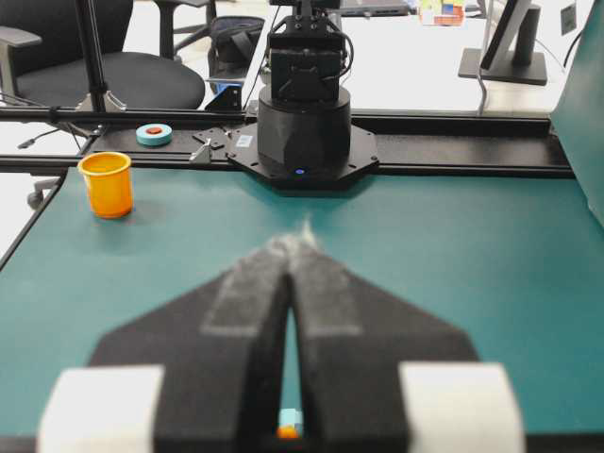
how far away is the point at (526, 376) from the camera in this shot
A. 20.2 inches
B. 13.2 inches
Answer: A
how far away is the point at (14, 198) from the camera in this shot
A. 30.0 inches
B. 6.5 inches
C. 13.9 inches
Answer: A
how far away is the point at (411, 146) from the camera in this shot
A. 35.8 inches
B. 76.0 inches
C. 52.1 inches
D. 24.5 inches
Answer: A
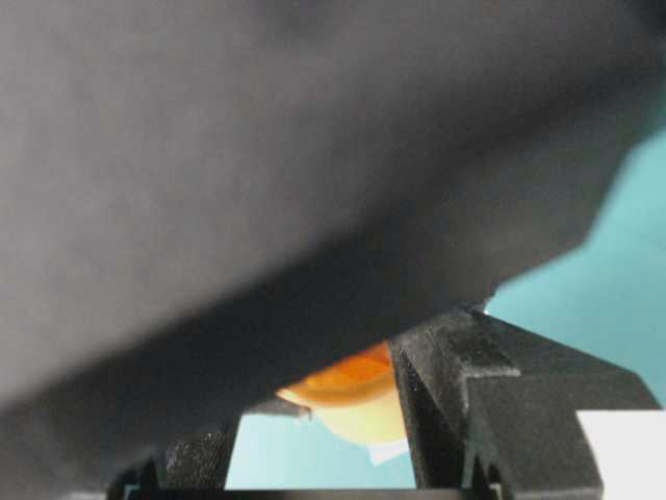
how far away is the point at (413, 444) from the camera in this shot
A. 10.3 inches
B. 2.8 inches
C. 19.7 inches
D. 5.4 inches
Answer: D
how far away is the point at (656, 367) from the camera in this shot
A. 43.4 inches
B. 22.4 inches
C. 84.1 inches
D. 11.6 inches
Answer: D
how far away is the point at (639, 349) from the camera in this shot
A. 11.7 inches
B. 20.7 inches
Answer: A
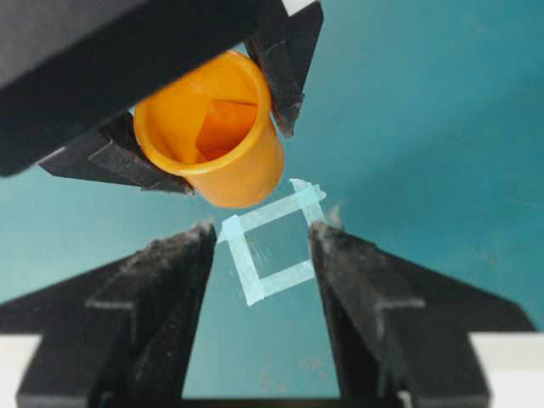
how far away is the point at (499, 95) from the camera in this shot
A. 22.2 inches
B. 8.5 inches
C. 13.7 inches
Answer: C
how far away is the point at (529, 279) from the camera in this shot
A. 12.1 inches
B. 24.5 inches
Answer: A
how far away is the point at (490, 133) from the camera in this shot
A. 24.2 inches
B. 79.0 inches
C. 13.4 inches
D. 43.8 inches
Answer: C
